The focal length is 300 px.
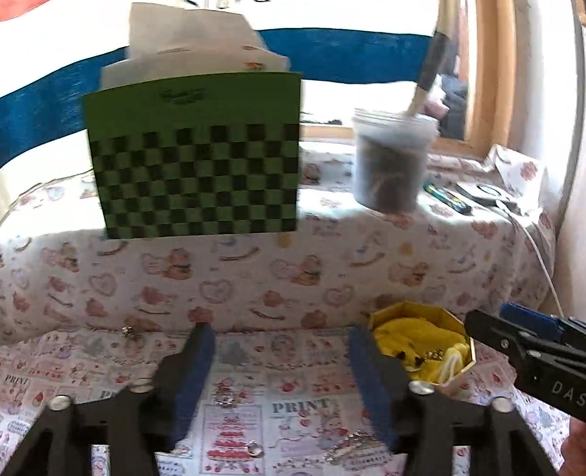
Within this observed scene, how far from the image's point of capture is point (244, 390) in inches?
10.22

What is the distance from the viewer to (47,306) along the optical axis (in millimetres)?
279

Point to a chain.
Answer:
(349,447)

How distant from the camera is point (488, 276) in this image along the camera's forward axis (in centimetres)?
34.4

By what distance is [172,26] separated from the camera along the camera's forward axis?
19.9cm

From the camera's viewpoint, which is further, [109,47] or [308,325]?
[308,325]

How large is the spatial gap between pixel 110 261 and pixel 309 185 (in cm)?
24.6

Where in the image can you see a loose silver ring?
[255, 448]

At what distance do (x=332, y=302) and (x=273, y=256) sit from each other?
3.63 inches

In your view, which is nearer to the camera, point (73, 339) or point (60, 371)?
point (60, 371)

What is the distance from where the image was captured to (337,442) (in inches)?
8.26

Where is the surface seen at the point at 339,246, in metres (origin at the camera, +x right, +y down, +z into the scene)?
(0.046, 0.009, 0.294)

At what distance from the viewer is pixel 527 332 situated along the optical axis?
12.8 centimetres

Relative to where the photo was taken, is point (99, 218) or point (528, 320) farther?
point (99, 218)

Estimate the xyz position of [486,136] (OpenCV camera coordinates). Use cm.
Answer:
(33.8, -18.1, 41.6)

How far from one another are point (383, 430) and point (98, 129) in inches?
9.96

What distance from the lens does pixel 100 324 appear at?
0.986 ft

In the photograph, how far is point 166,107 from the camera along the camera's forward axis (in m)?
0.186

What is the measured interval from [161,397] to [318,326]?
28.8cm
